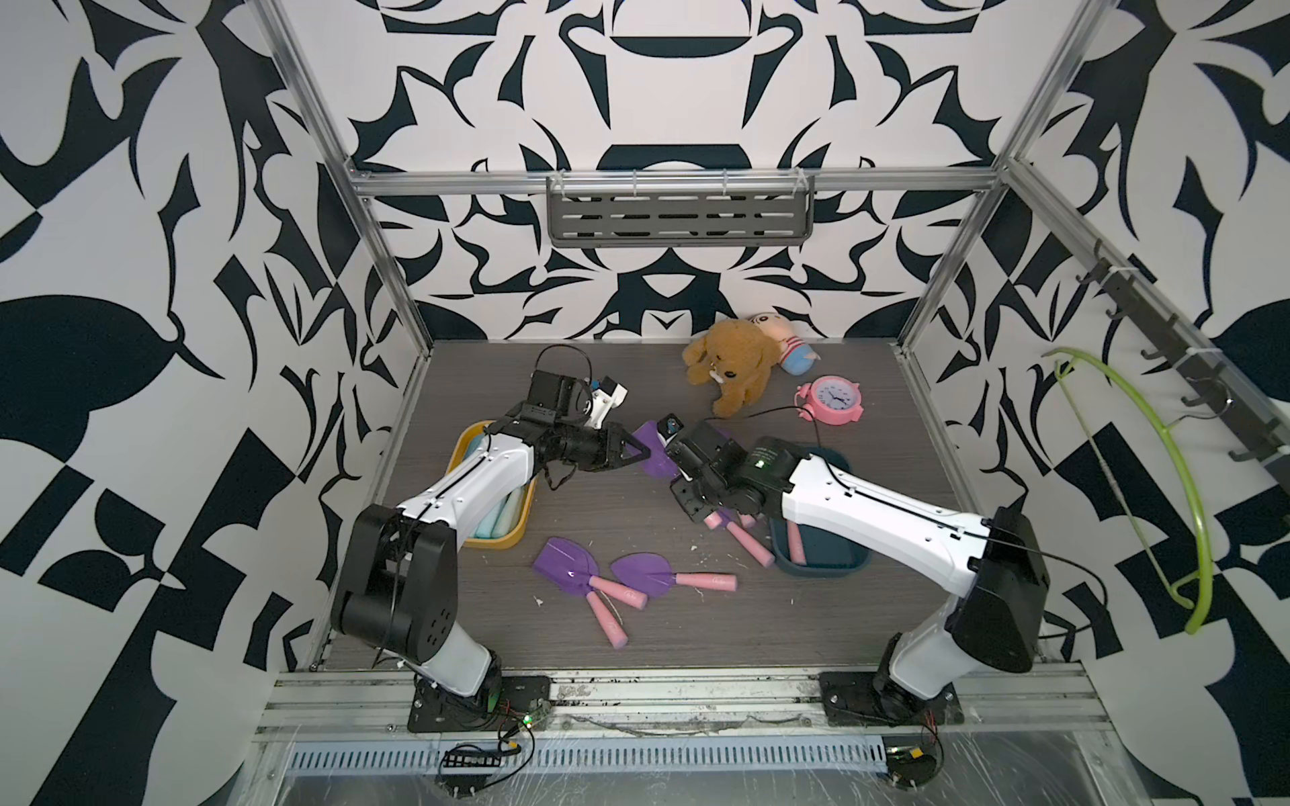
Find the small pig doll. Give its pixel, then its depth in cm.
(798, 357), 111.9 cm
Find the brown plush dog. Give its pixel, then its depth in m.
(737, 357), 0.970 m
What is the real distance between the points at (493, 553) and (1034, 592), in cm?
76.4
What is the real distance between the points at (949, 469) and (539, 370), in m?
0.86
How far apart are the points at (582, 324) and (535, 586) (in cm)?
61.7
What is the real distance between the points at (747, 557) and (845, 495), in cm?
42.4
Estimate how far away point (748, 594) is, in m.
0.87
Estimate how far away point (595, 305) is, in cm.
118.8
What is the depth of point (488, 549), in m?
0.90
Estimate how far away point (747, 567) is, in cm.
89.1
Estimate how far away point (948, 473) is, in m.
1.03
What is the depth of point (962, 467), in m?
1.08
